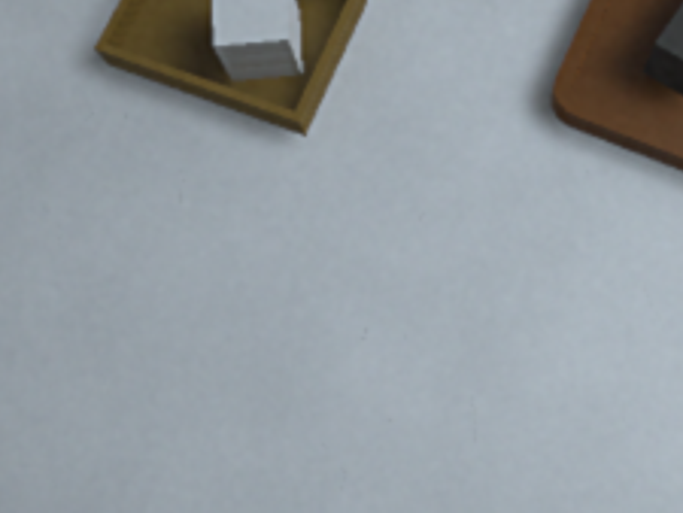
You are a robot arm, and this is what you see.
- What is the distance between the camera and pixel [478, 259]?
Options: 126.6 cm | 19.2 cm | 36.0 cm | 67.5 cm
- 36.0 cm
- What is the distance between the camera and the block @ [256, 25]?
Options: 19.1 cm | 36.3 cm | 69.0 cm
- 36.3 cm
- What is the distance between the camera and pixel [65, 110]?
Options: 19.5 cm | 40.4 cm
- 40.4 cm
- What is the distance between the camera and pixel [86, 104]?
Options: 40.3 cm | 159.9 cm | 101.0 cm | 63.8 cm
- 40.3 cm
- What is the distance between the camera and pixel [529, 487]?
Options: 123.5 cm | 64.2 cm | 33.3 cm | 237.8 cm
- 33.3 cm
